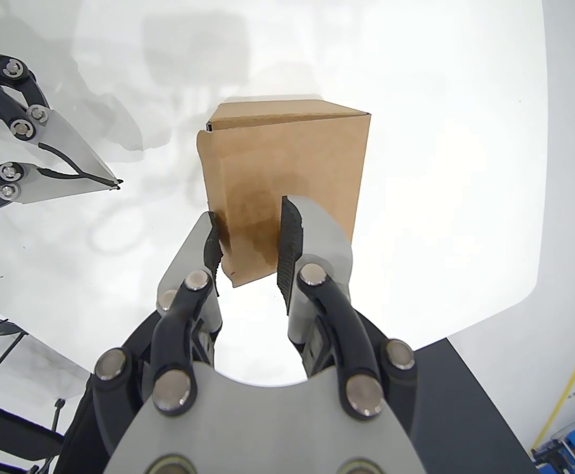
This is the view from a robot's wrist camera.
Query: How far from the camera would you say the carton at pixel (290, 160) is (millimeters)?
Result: approx. 109 millimeters
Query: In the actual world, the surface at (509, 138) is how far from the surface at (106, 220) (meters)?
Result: approx. 0.379 meters
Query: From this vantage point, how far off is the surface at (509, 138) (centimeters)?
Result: approx. 23.0 centimeters
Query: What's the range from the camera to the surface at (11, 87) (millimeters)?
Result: approx. 109 millimeters
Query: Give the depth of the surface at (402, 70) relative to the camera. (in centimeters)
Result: approx. 18.5 centimeters
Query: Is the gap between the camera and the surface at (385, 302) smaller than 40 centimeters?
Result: yes
